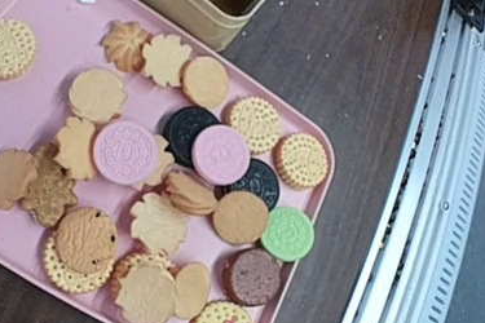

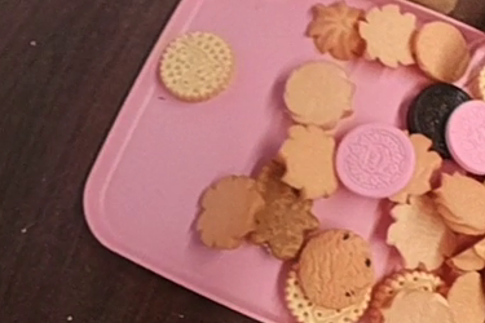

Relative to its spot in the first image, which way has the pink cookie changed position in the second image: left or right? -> right
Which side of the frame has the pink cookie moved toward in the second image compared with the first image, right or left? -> right
